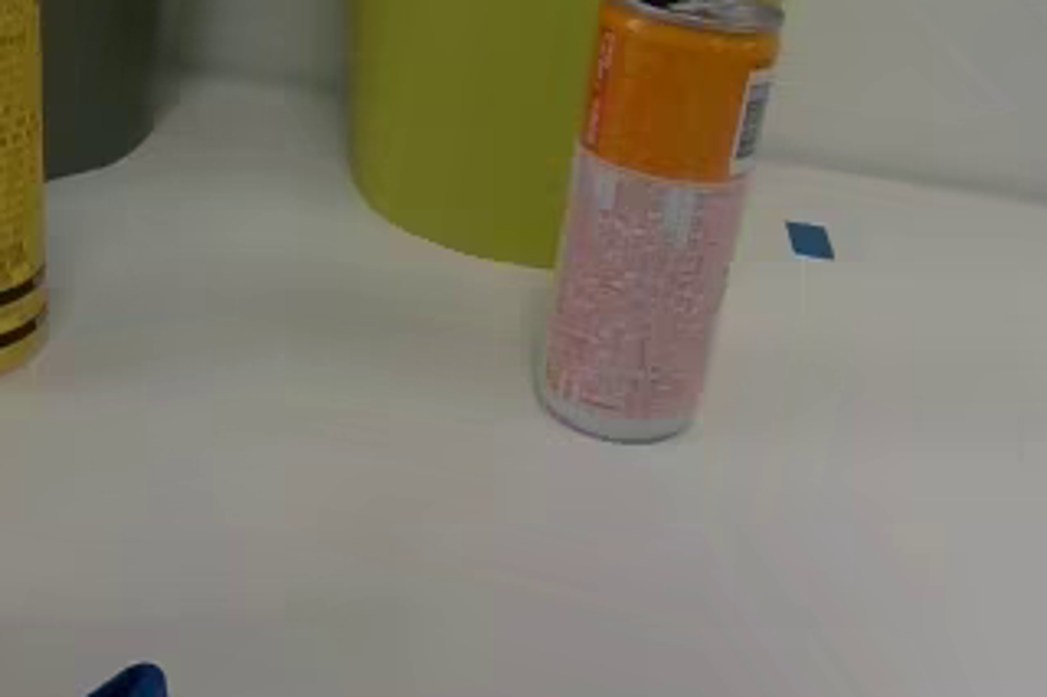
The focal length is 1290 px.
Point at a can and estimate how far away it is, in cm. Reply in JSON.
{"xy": [675, 99], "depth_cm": 34.4}
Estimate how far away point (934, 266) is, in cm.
57.7
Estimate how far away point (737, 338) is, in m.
0.48
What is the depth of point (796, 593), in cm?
34.4
